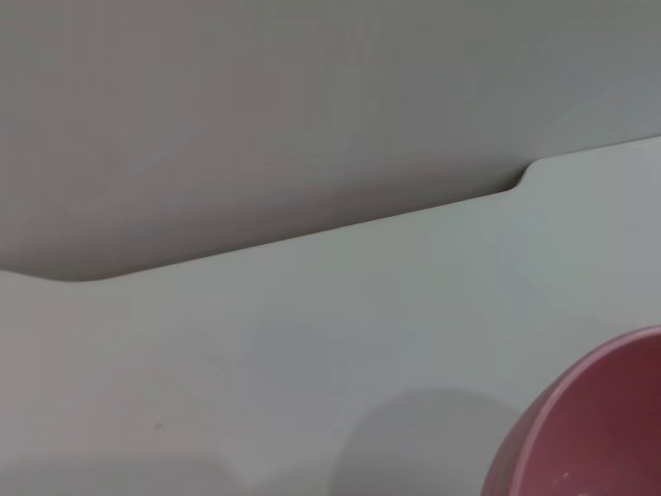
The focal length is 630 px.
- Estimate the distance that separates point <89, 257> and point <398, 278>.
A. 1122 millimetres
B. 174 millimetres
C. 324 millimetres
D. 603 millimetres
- B. 174 millimetres
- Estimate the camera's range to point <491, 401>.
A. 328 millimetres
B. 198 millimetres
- A. 328 millimetres
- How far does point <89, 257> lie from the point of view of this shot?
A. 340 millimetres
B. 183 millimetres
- A. 340 millimetres
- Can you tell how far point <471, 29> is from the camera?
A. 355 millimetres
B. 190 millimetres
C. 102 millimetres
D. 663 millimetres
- A. 355 millimetres
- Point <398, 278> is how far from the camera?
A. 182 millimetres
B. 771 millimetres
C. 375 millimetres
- C. 375 millimetres
